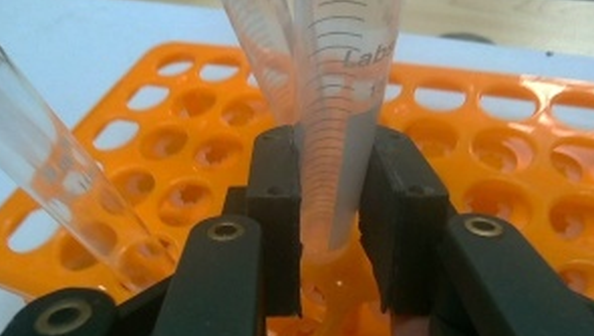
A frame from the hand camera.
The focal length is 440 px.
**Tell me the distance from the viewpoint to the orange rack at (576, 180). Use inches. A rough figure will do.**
approx. 5 inches

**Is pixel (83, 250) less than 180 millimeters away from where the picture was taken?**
yes

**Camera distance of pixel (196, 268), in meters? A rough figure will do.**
approx. 0.06 meters

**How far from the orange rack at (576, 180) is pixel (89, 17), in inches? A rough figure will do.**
approx. 14 inches

